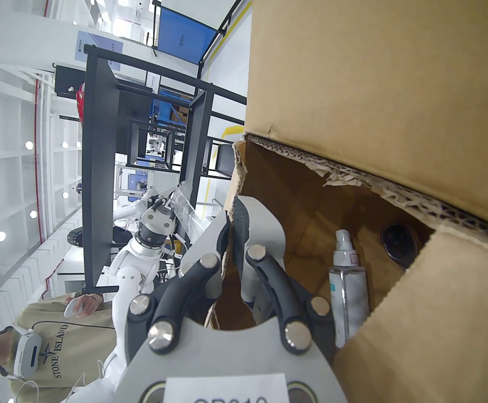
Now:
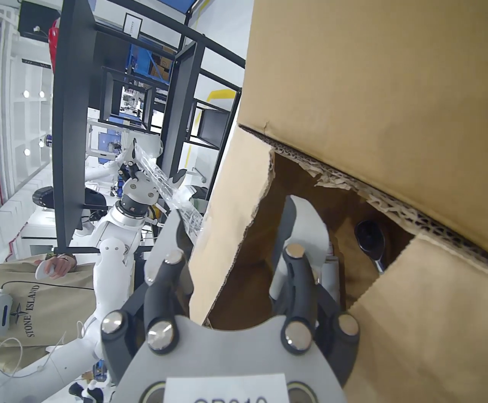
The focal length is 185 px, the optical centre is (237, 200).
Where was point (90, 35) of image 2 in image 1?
[114, 92]
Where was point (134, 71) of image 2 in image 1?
[157, 119]
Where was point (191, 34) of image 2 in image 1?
[201, 84]
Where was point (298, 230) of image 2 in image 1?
moved
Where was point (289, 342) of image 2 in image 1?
on the gripper
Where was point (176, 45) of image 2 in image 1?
[192, 93]
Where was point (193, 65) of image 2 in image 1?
[204, 110]
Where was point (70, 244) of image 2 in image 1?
[97, 283]
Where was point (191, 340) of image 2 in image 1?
on the gripper
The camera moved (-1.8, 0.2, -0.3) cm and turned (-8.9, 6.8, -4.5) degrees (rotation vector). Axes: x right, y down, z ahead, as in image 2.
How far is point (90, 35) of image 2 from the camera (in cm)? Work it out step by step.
Match in image 1: (114, 92)
Lens distortion: too large to triangulate
Depth ≈ 57.0 cm
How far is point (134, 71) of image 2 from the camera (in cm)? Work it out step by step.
Match in image 1: (157, 119)
Lens distortion: too large to triangulate
Depth ≈ 253.0 cm
